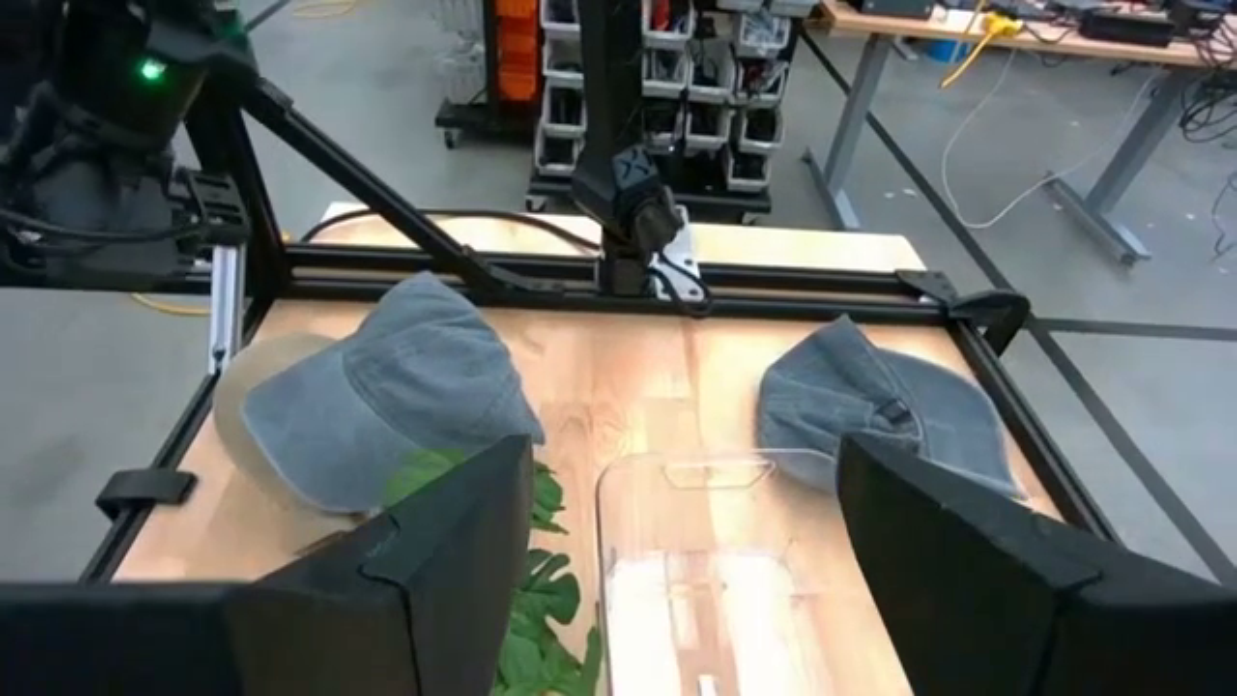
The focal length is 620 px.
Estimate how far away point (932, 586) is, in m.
0.078
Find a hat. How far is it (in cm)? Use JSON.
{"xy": [843, 387], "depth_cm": 58.0}
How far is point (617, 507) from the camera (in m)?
0.493
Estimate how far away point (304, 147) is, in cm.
53.3
